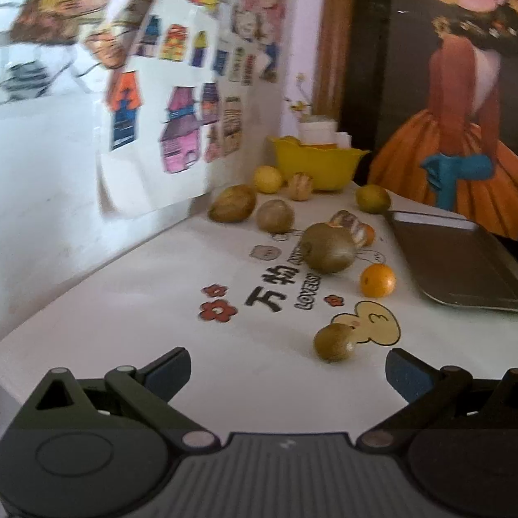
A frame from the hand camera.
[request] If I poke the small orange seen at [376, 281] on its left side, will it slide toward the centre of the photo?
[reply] no
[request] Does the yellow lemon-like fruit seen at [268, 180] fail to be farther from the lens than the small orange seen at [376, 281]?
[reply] no
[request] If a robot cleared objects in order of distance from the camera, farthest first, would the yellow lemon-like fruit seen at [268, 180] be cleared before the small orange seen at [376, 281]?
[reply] yes
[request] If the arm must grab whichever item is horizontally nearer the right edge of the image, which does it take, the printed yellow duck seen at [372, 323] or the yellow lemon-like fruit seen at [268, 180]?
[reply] the printed yellow duck
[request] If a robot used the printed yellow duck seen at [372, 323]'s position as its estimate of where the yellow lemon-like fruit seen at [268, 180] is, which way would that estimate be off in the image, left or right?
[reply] right
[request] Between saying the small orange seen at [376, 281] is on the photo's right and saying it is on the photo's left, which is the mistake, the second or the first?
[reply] the second
